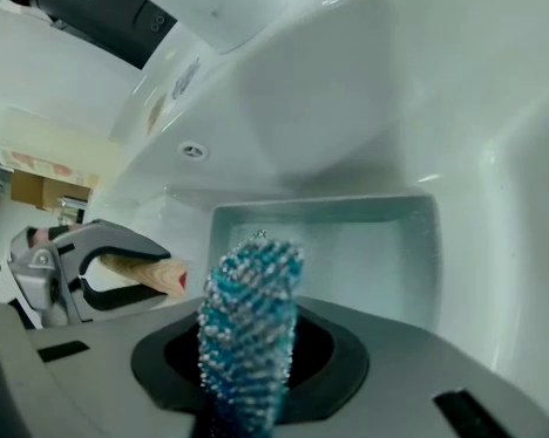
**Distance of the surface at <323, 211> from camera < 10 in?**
yes

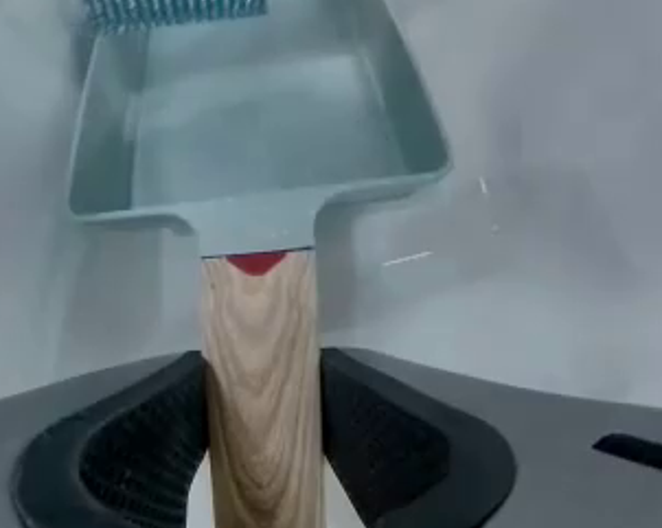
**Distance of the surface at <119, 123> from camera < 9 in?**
yes

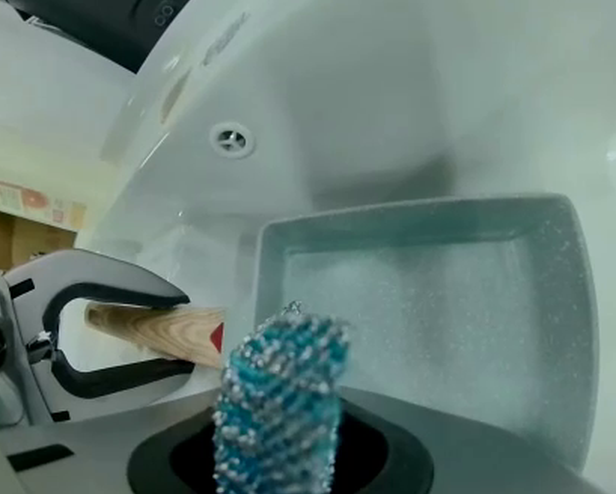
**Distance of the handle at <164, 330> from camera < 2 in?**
no

